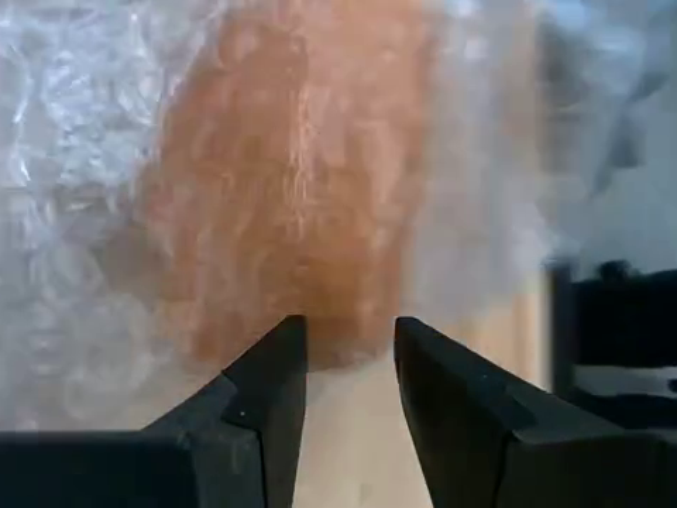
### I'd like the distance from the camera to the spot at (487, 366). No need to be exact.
approximately 3in

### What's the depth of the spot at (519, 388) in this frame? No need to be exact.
approximately 3in

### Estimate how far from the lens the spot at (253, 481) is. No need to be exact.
approximately 2in

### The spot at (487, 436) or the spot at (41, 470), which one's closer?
the spot at (41, 470)

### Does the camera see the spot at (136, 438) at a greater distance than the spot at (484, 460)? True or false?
false

